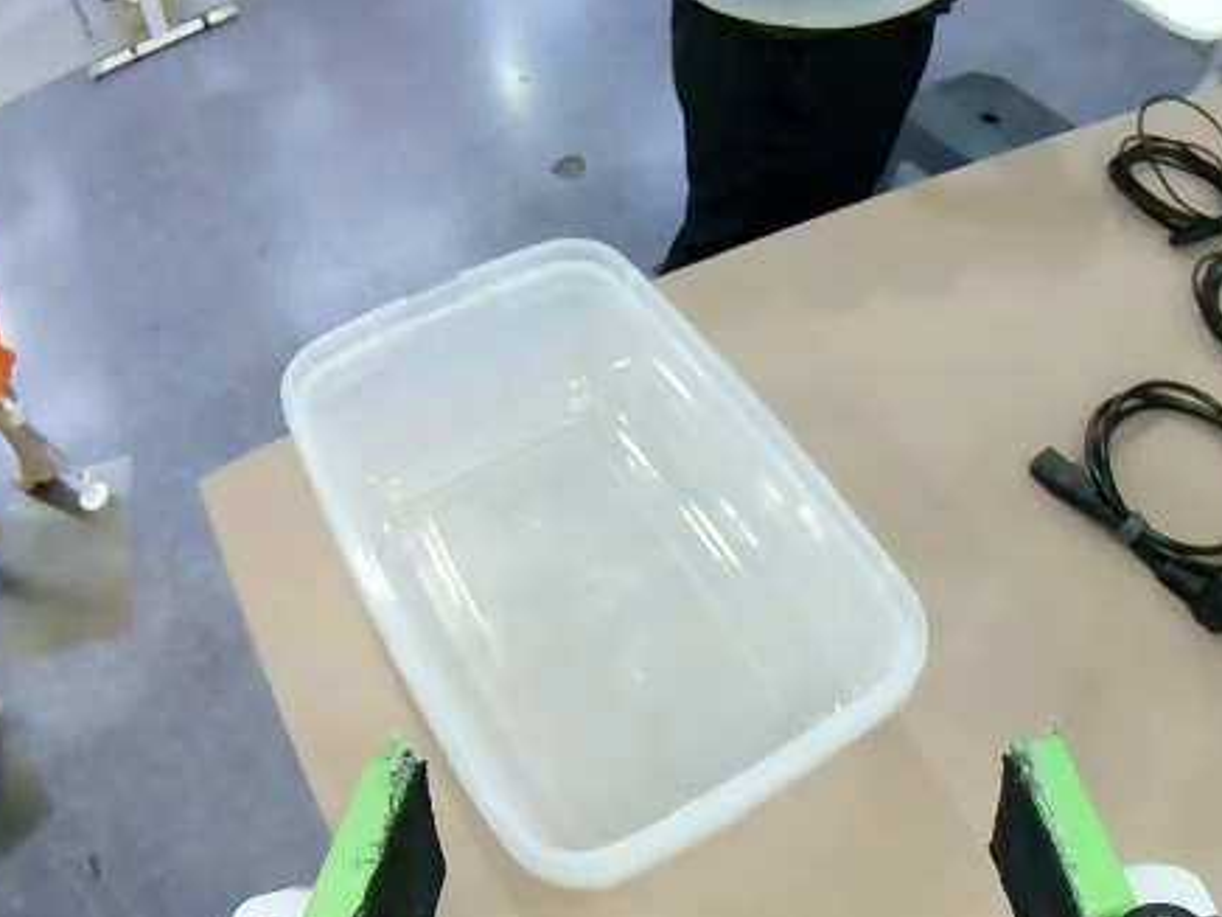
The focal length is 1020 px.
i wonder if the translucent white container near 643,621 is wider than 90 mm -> Yes
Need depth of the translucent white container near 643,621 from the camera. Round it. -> Close to 56 cm.
